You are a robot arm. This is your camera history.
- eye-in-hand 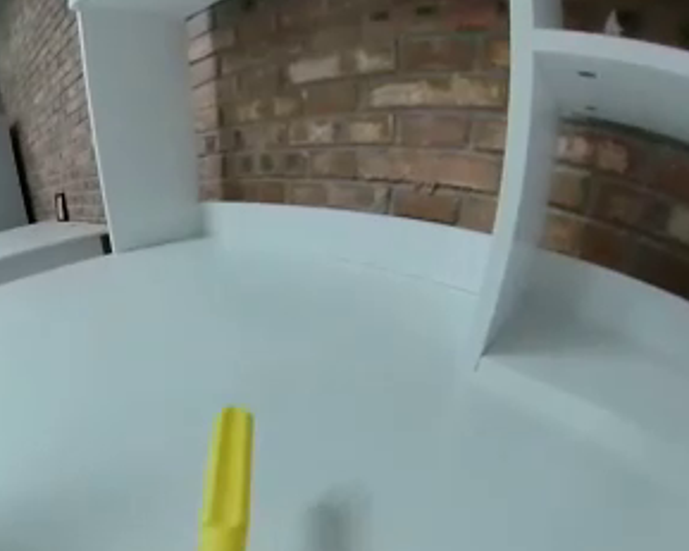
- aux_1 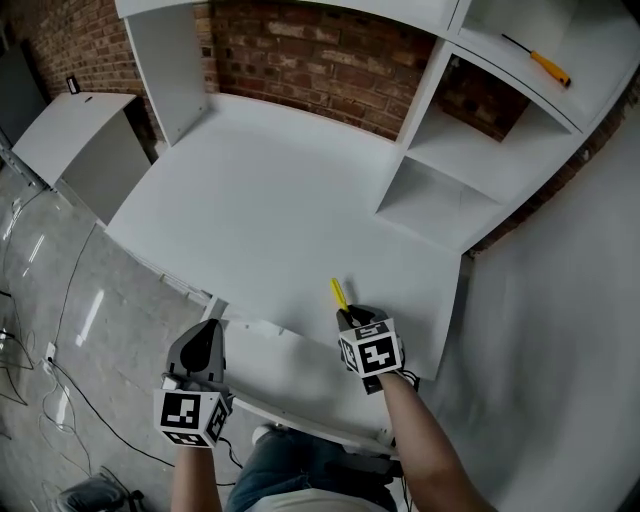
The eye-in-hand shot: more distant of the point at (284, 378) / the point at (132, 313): the point at (132, 313)
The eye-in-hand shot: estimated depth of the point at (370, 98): 0.654 metres
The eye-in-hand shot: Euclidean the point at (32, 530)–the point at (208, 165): 0.930 metres
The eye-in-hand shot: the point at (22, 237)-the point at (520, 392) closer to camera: the point at (520, 392)
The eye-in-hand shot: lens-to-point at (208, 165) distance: 0.916 metres
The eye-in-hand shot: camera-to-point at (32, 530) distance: 0.107 metres
